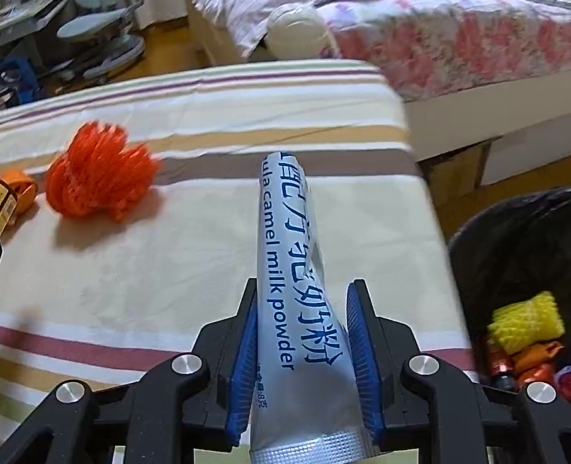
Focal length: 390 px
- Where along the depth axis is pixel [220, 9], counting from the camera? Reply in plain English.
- Looking through the camera, pixel [220, 9] is about 647 mm away.
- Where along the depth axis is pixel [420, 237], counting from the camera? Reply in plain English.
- Looking through the camera, pixel [420, 237] is about 210 mm away.
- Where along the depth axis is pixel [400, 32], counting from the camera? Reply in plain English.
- Looking through the camera, pixel [400, 32] is about 596 mm away.
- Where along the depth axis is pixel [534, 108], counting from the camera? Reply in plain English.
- Looking through the camera, pixel [534, 108] is about 863 mm away.
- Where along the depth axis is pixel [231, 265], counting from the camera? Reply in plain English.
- Looking through the camera, pixel [231, 265] is about 207 mm away.
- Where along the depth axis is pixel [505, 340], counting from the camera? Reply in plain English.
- Looking through the camera, pixel [505, 340] is about 320 mm away.
